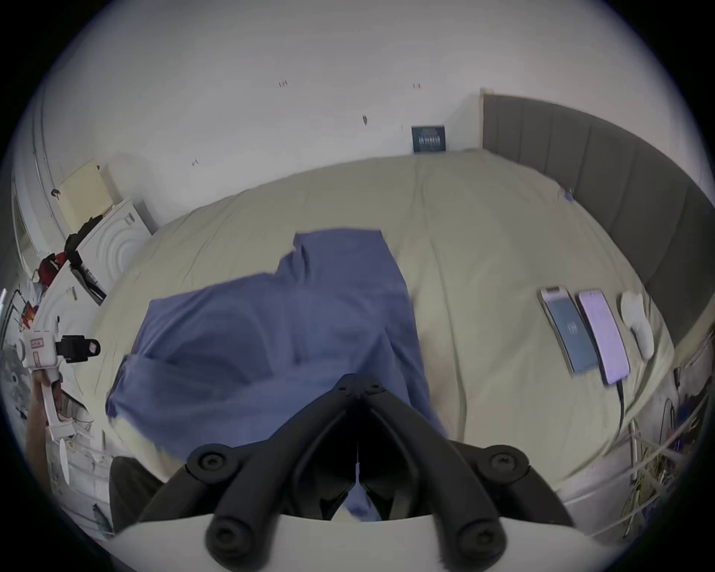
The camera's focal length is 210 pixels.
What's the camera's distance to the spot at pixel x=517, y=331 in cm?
23.7 cm

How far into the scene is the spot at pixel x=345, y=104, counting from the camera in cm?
75.2 cm

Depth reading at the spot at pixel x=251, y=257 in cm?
45.1 cm

